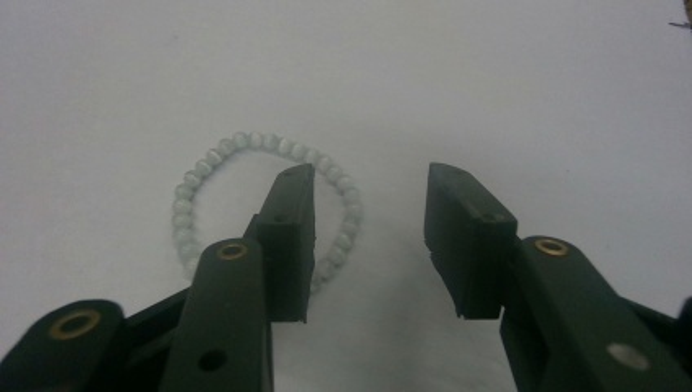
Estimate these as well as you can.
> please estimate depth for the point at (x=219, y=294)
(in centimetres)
6.1 centimetres
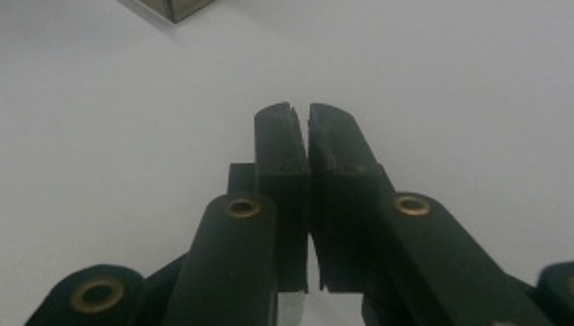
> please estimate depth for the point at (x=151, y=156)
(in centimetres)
21.1 centimetres
